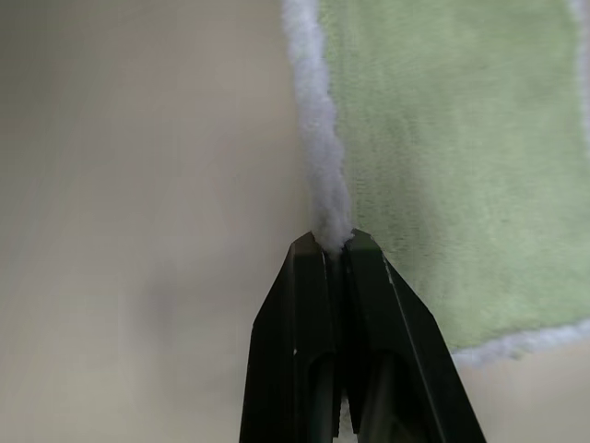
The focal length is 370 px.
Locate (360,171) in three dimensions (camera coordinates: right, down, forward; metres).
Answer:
(0.019, -0.013, 0.097)

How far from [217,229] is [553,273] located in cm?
11.4

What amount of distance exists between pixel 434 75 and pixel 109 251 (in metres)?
0.110

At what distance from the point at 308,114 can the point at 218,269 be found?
0.050m

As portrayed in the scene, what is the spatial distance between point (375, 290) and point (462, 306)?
5.5cm

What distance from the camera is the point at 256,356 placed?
0.199 feet

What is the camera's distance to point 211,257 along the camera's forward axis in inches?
4.14

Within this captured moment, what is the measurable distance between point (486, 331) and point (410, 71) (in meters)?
0.081

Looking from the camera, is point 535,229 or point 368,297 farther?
point 535,229

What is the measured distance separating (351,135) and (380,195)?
0.018 m

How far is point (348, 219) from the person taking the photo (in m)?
0.091

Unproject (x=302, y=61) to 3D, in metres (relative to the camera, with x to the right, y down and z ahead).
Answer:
(0.003, -0.043, 0.097)

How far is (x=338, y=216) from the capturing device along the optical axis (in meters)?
0.090

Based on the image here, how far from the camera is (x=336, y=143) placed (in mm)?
96

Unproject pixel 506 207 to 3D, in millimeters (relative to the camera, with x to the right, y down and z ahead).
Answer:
(72, -5, 120)

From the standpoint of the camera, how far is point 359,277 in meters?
0.069

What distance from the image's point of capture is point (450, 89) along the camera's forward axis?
0.393 feet

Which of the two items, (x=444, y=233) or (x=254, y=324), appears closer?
(x=254, y=324)

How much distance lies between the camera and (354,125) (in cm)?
9.8

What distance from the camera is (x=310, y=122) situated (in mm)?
97
